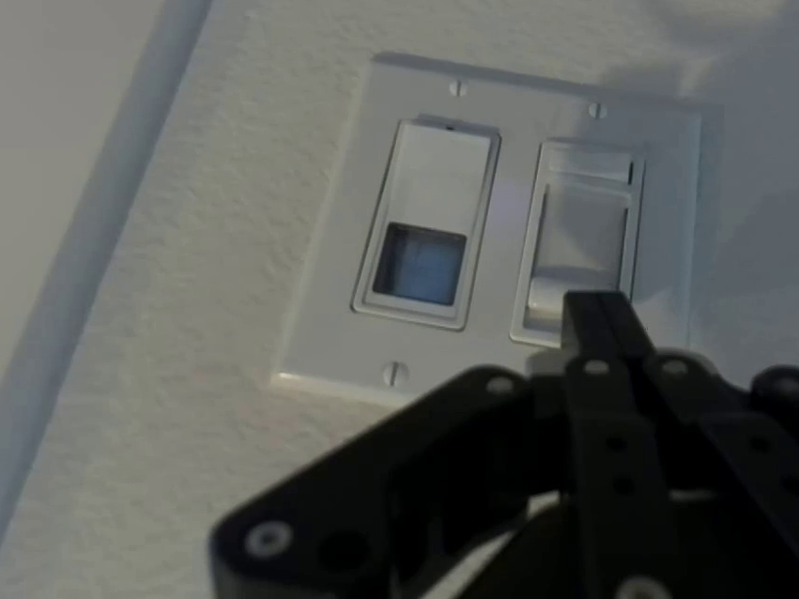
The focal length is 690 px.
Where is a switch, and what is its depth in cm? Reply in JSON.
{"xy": [581, 231], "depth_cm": 20.7}
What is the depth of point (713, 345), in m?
0.20
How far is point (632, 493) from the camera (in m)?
0.09
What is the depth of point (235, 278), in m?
0.20
